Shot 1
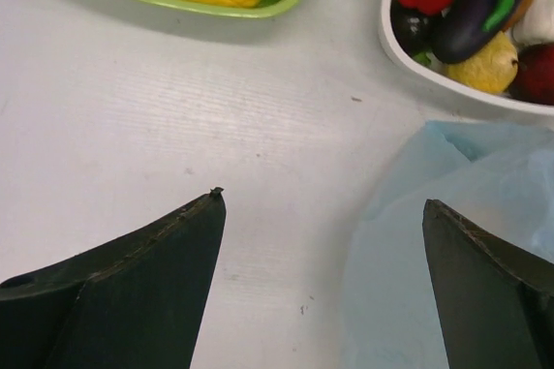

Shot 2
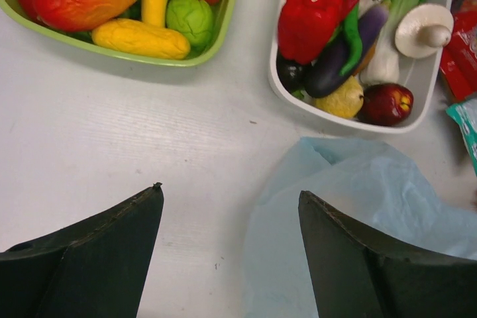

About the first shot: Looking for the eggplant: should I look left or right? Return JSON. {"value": "right"}
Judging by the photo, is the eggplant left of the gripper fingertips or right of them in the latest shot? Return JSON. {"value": "right"}
